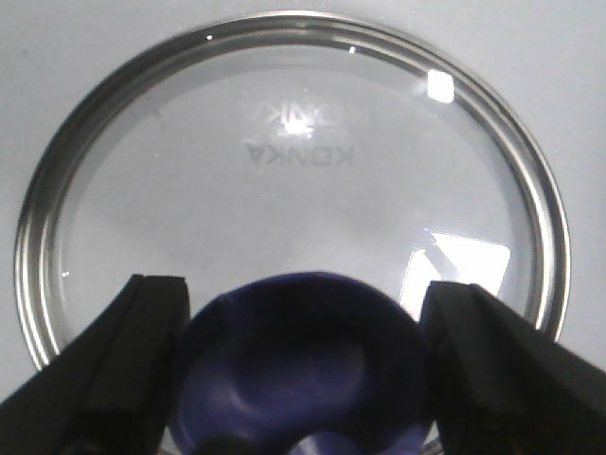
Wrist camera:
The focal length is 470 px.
Not the pixel distance, the real one: how far is point x=181, y=100 from point x=237, y=102? Tell me briefly. Straight-line distance, point x=181, y=100 to point x=237, y=102: 17 millimeters.
Not the pixel distance, the real one: how far is point x=387, y=423 from point x=398, y=427? Tell me briefly. Straight-line distance, point x=387, y=423 to point x=398, y=427: 2 millimeters.
Not the pixel distance, the real one: how far is point x=25, y=211 from point x=182, y=223? Tell me briefly. Straight-line distance, point x=25, y=211 to point x=182, y=223: 47 millimeters.
Is point x=387, y=423 less than 50 millimeters out from the lens? Write 1 for yes and 0 for no. 0
Tell me how far into the scene point x=181, y=100 sits, measured from the camera. Answer in a sentence. The distance from the camera to point x=181, y=100 is 142 millimeters.
